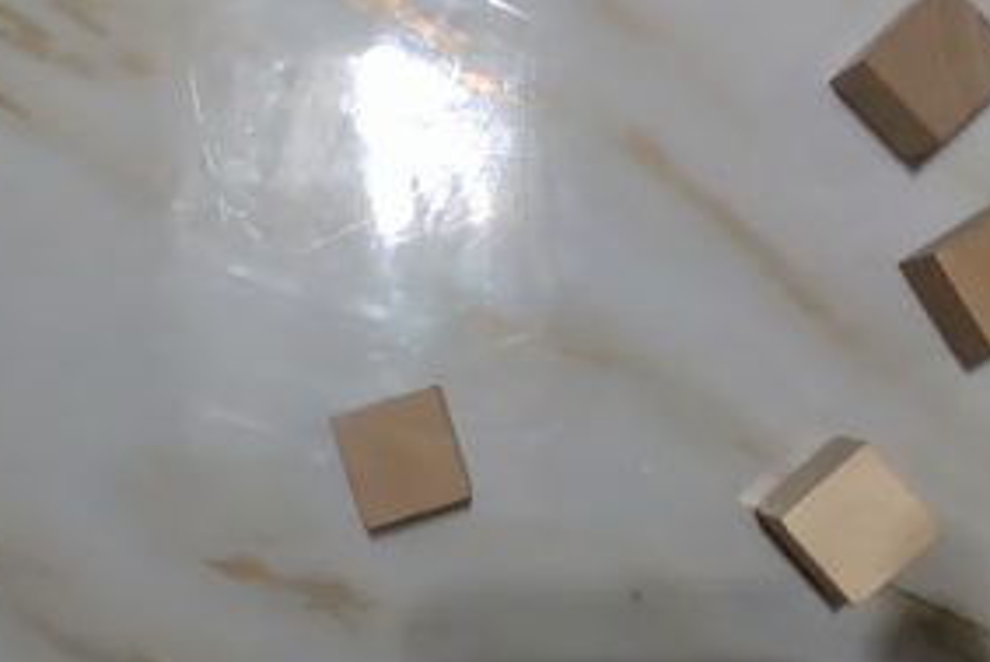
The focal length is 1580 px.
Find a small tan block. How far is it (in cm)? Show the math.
Pixel: (851, 523)
Edge pixels: (801, 466), (893, 572)
Span in the image = √((893 - 801)² + (572 - 466)²) = 140 px
Actual span ≈ 3.5 cm
Distance = focal length × actual span / span in the image = 1580 × 3.5 / 140 = 39.5 cm
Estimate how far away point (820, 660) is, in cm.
42.6
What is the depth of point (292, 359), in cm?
42.4
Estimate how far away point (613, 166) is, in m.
0.42
